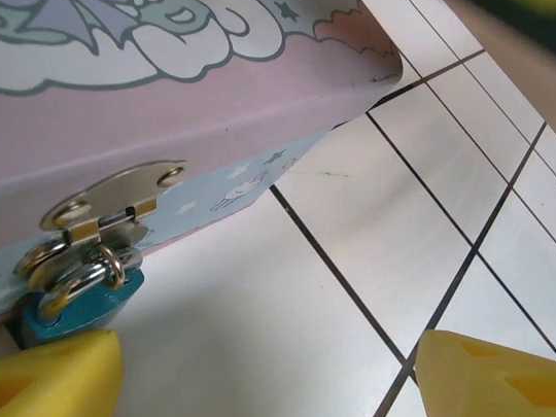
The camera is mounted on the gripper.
Determine whether the spot at (533, 33) or the spot at (311, 304) is closer to the camera.
Options: the spot at (311, 304) | the spot at (533, 33)
the spot at (533, 33)
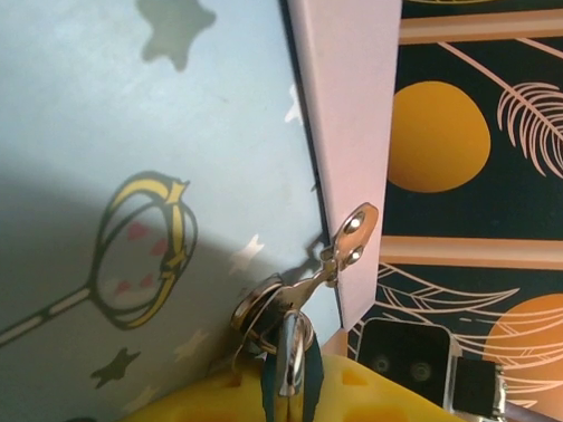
Determine whether the spot at (435, 1) or the spot at (253, 371) is closer to the camera.
Options: the spot at (435, 1) | the spot at (253, 371)
the spot at (253, 371)
